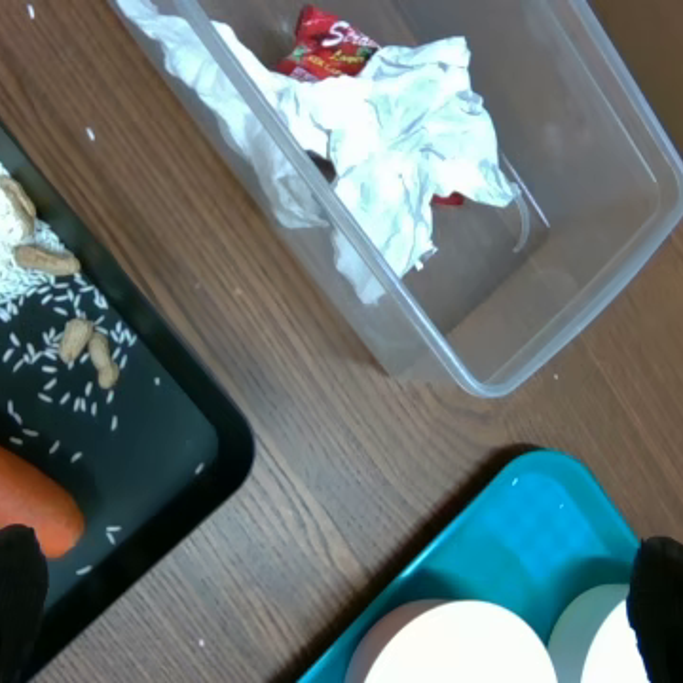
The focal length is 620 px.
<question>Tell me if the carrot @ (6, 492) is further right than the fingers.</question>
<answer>No</answer>
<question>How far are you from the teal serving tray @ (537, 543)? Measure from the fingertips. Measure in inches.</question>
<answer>13.3 inches</answer>
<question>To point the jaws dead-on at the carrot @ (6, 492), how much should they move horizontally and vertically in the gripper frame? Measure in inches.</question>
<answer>Left: 5.7 inches / down: 4.0 inches</answer>
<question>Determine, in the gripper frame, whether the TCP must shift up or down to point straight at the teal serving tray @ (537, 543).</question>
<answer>Down</answer>
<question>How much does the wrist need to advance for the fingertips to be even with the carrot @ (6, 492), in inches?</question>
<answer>5.4 inches</answer>
